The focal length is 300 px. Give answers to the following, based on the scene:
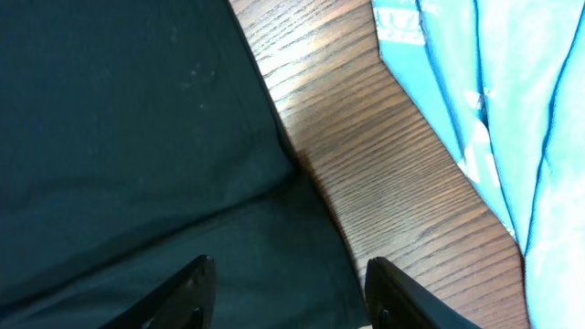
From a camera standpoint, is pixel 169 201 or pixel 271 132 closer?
pixel 271 132

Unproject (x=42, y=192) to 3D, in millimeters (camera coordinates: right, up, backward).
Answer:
(-199, -24, -236)

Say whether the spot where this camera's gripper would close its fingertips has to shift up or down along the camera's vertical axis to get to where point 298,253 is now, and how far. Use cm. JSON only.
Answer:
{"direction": "down", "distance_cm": 3.6}

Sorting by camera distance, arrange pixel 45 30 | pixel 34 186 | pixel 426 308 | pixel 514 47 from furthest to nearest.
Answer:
1. pixel 34 186
2. pixel 45 30
3. pixel 514 47
4. pixel 426 308

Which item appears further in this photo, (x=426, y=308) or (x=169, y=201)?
(x=169, y=201)

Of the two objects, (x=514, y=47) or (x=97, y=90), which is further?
(x=97, y=90)

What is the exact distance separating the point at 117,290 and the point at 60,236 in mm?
66

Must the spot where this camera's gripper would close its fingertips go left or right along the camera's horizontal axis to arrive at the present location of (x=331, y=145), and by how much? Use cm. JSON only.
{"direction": "right", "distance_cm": 2.9}

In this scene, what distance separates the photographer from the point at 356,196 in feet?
0.709

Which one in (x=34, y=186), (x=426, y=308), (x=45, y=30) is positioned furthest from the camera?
(x=34, y=186)

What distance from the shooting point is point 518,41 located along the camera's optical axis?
0.532 feet

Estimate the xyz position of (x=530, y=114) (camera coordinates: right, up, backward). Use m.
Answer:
(0.142, 0.029, -0.174)

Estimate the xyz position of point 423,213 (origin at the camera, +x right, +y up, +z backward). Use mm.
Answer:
(98, -37, -215)

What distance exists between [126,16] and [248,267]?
0.201 meters

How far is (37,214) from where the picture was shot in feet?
0.797

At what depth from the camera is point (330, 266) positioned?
0.763 ft

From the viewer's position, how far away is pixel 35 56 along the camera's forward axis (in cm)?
20.7

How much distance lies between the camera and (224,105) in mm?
205

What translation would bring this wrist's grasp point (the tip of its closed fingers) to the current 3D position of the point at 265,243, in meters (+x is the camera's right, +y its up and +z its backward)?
(-0.019, -0.028, -0.137)

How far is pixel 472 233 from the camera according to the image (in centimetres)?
21.6

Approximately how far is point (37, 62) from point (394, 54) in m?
0.243

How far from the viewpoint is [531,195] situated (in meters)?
0.192

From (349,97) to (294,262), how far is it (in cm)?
13.3

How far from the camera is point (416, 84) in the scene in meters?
0.186

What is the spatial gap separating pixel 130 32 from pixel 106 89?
4.4 centimetres

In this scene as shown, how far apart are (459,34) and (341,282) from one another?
191 millimetres

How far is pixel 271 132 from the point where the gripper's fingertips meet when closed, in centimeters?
12.7
